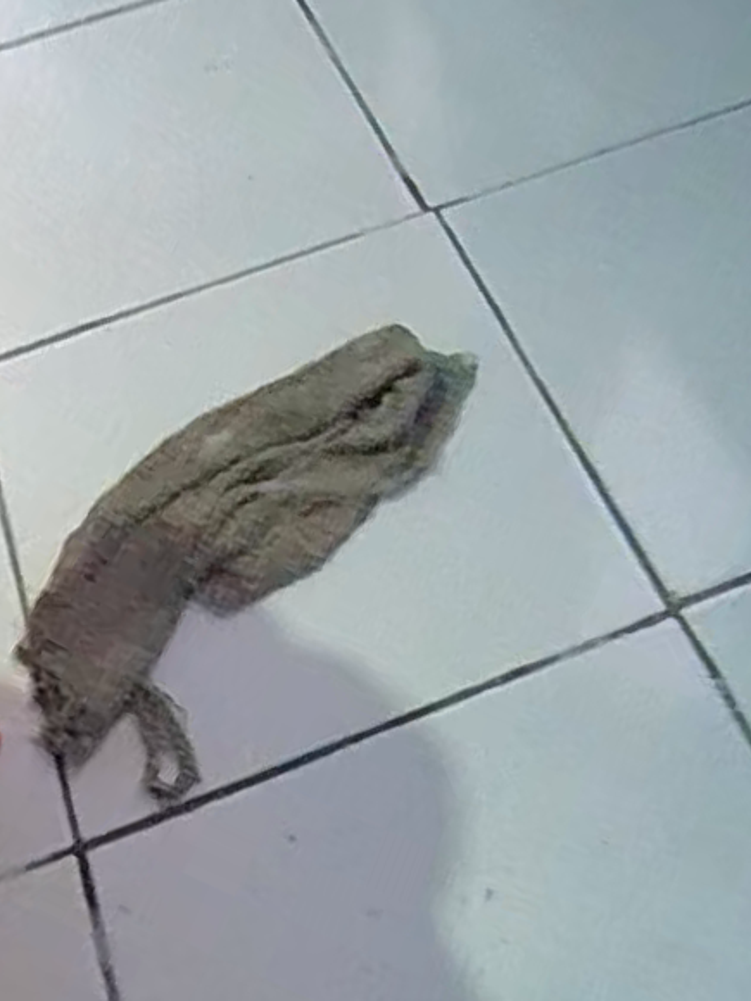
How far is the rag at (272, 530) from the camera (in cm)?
54.2
